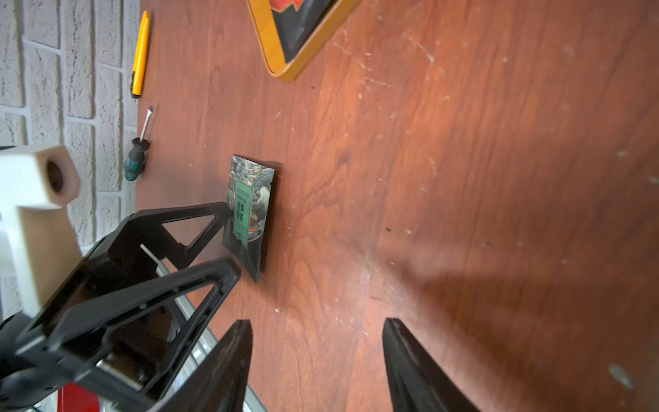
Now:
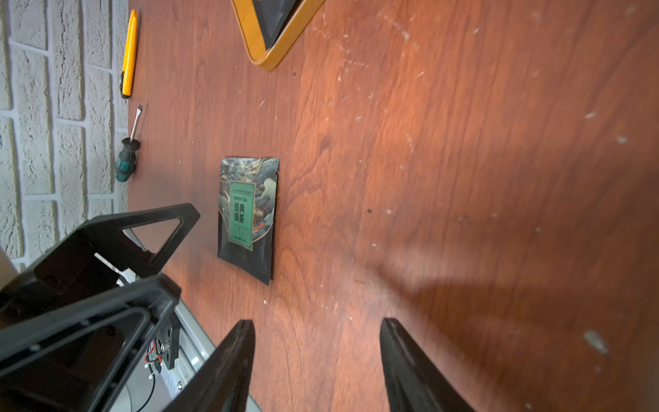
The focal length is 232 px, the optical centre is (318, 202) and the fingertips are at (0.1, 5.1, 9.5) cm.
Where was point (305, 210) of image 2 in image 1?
[321, 223]
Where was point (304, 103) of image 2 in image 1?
[322, 117]
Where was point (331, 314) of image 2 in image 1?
[345, 328]
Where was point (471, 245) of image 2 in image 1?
[494, 271]
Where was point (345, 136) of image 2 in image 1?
[365, 154]
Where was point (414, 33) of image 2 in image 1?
[439, 57]
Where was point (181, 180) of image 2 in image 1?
[192, 182]
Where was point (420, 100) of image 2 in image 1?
[445, 124]
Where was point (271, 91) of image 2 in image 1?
[288, 102]
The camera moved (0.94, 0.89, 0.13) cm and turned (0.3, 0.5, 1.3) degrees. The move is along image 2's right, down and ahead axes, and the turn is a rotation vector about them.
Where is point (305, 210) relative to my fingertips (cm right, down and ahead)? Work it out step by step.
Same point in image 1: (321, 223)
Lens distortion: small, but non-square pixels can throw off triangulation
Estimated depth ≈ 14.9 cm
Right of the camera = (x − centre x) × depth / focal length = (305 − 318) × 14.9 / 232 = -0.8 cm
Down from the camera = (y − centre y) × depth / focal length = (210 − 202) × 14.9 / 232 = 0.5 cm
Offset = (right, down, depth) − fingertips = (-0.8, 0.5, 14.9) − (0.1, 5.1, 9.5) = (-0.9, -4.6, 5.4) cm
If I closed now, would that point be between the fingertips? no
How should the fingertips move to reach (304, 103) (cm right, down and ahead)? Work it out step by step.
Same point in image 1: (322, 117)
Lens distortion: small
Corrected for the turn = (322, 117) rotated by (-0.3, -0.5, -1.3) degrees = (318, 118)
Disparity in y = 118 − 103 = 15 px
Pixels from centre = 118 − 202 = -84 px
Depth = (focal length × move down − pixels from centre × move ahead) / disparity = (232 × 0.89 − (-84) × 0.13) / 15 = (206.48 − (-10.92)) / 15 = 217.4 / 15 = 14.5 cm
Right of the camera ≈ -0.9 cm
Down from the camera ≈ -5.8 cm
Offset = (right, down, depth) − fingertips = (-0.9, -5.8, 14.5) − (0.1, 5.1, 9.5) = (-1.0, -10.9, 5.0) cm
If I closed now, would that point be between the fingertips? no
